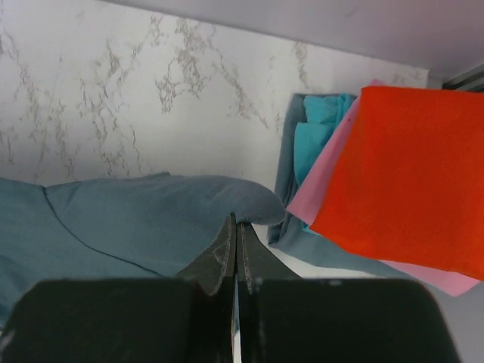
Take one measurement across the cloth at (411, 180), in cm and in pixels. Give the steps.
Real span ≈ 17.6 cm
Endpoints: (395, 261), (430, 90)
Apparent span = √((430 - 395)² + (261 - 90)²) = 175 px
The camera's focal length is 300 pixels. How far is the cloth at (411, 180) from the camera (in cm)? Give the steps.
Distance = focal length · real span / apparent span = 300 · 17.6 / 175 = 30.2 cm
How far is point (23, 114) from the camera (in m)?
0.391
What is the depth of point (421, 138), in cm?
28.7
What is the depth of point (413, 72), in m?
0.435
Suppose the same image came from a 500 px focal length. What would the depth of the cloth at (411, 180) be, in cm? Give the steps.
Distance = focal length · real span / apparent span = 500 · 17.6 / 175 = 50.3 cm
